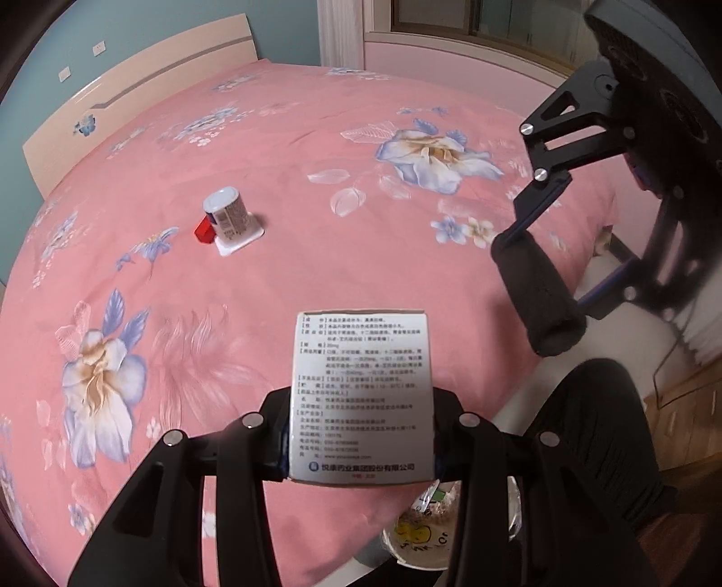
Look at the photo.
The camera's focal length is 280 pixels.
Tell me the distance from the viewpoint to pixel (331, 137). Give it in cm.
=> Maybe 43.6 centimetres.
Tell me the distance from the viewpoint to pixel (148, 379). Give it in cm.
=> Maybe 20.6 centimetres.
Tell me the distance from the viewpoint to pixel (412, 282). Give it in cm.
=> Maybe 26.2 centimetres.
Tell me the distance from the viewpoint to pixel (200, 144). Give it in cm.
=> Maybe 50.5 centimetres.
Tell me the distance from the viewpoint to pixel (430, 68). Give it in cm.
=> Maybe 115.2 centimetres.
